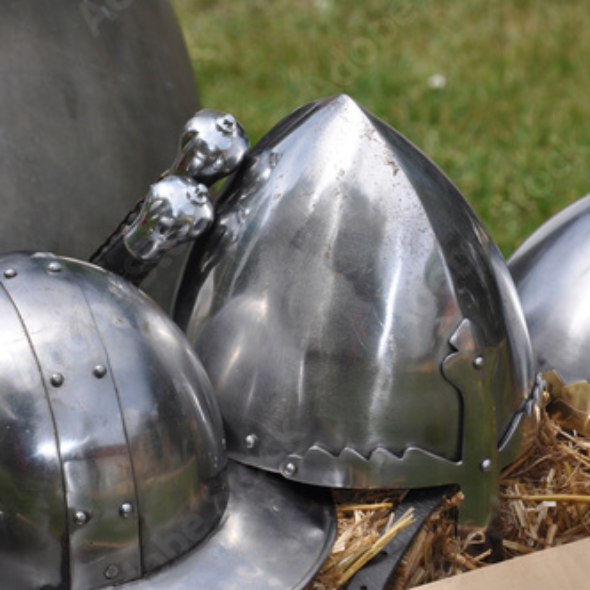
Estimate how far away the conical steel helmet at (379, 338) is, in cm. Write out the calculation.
Edges: (344, 95), (344, 487)
Physical span: about 23.0 cm
Span in pixels = 487 - 95 = 392 px
Focal length: about 2630 px
Distance from the camera = focal length * physical span / span in pixels = 2630 * 23.0 / 392 = 154.3 cm
